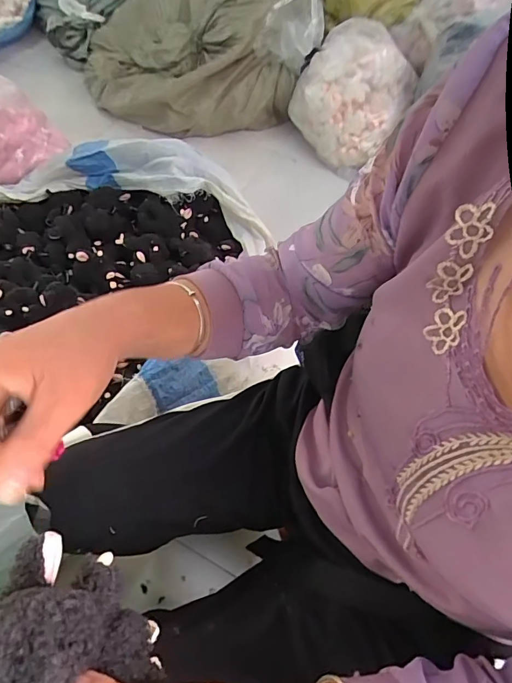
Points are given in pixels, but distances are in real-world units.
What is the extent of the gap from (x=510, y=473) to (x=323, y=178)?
1.341m

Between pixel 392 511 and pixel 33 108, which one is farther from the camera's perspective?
pixel 33 108

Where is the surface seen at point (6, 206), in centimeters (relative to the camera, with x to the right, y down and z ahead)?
(-67.5, -36.5, 114.8)

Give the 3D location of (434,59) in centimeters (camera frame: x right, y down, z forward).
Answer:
(50.8, -80.1, 120.7)

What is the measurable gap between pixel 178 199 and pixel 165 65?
0.566 meters

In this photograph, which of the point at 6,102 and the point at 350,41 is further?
the point at 350,41

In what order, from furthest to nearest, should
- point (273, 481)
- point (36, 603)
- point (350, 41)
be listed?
point (350, 41)
point (273, 481)
point (36, 603)

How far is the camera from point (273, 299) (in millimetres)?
402

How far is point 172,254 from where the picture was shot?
1077 mm

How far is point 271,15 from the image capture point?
1302 mm

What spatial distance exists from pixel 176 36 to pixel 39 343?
4.701ft

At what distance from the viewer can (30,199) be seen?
1148 millimetres

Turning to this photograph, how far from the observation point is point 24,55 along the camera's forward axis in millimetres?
1582

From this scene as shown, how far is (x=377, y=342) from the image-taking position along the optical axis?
1.057 feet

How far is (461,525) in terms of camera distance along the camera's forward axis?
0.261m

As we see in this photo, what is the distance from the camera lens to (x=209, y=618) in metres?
0.414

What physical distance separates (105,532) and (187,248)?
28.22 inches

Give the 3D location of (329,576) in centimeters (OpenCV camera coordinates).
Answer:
(7.2, 23.1, 41.9)

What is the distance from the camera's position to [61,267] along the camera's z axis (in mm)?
1052

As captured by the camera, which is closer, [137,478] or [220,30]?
[137,478]

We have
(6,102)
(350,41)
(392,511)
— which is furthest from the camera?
(350,41)

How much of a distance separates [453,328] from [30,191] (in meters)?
1.215

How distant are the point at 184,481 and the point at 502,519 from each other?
1.054ft
